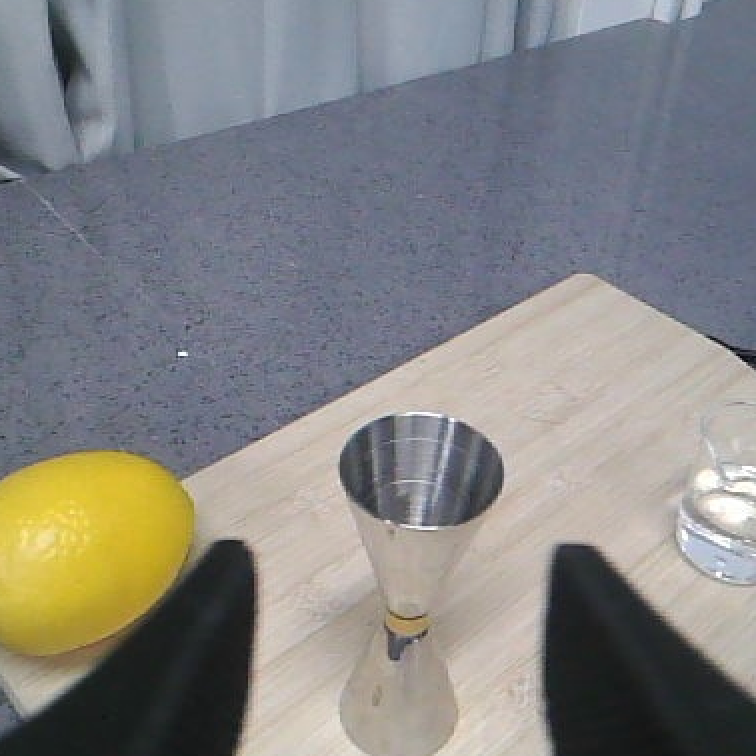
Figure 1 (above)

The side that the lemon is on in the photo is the left.
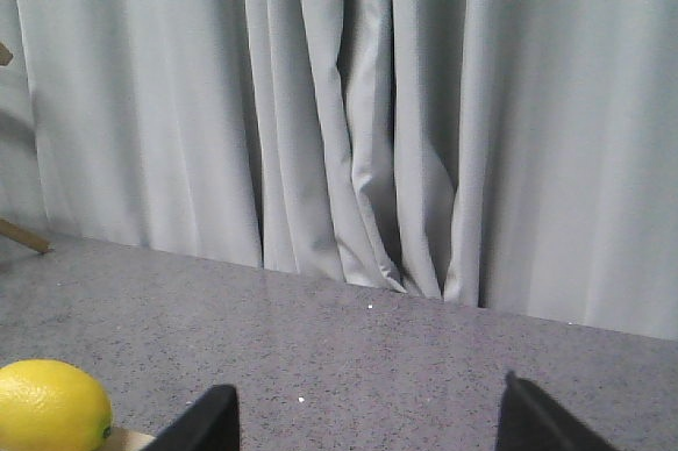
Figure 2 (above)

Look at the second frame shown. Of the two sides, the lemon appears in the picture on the left.
